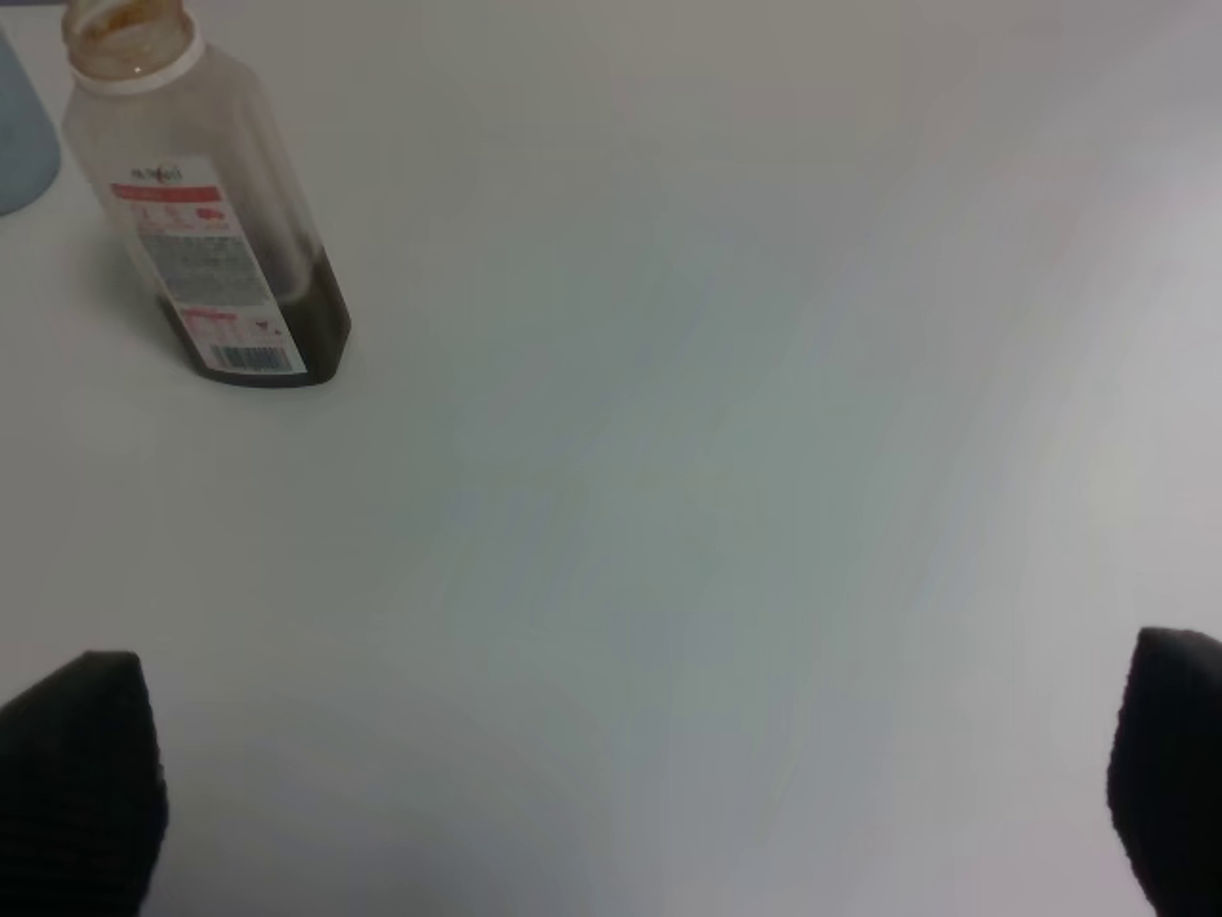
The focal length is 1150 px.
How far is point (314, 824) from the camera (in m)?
0.323
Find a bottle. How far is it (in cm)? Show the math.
Position in the image: (172, 138)
Opposite edges: (115, 223), (286, 156)
Apparent span = √((286 - 115)² + (223 - 156)²) = 184 px
True span ≈ 5.7 cm
Depth = focal length × true span / apparent span = 1150 × 5.7 / 184 = 35.6 cm
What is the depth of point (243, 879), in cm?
31.5
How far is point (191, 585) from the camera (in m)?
0.377
